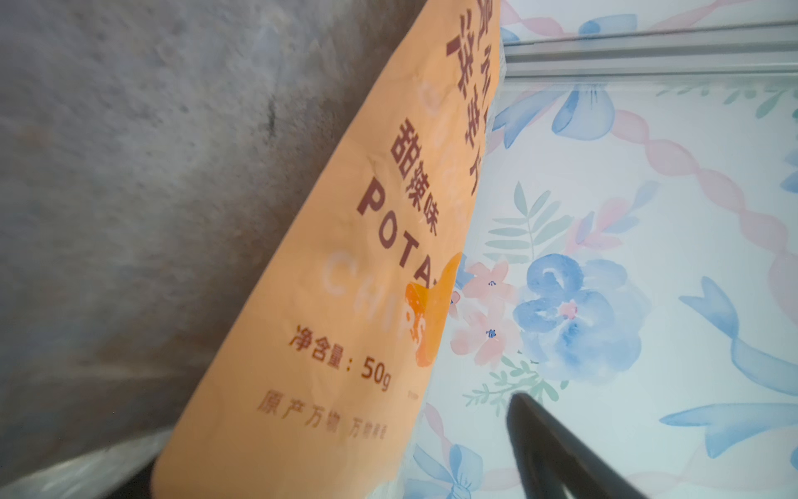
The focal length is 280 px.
Input: How far to the left or right of where the gripper is pointing is the yellow packet? Measure in mm. A rough figure will do.
Output: 22 millimetres to the left
Input: What is the distance between the camera and the yellow packet? Measure in mm. A rough figure will do.
Output: 72 millimetres
